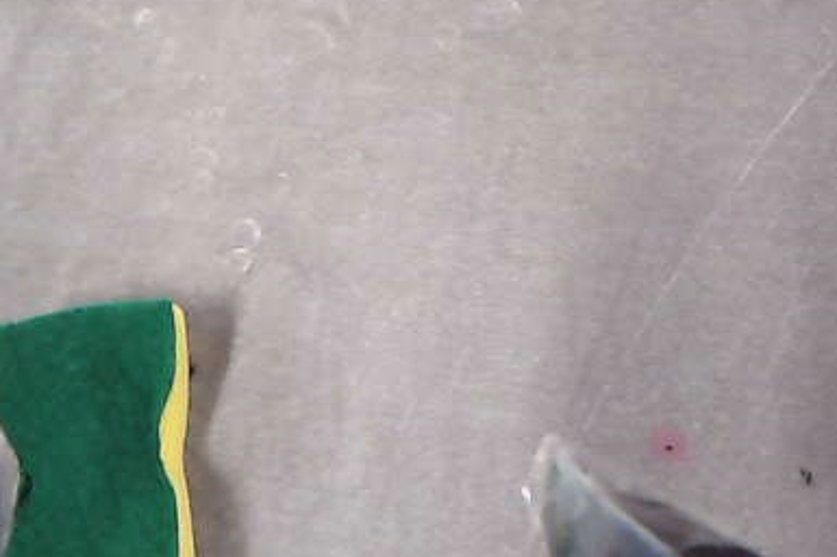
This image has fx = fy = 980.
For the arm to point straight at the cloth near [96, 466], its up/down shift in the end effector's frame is 9.2 centimeters down.
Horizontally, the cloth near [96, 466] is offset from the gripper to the left.
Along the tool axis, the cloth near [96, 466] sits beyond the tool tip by 14.7 centimeters.
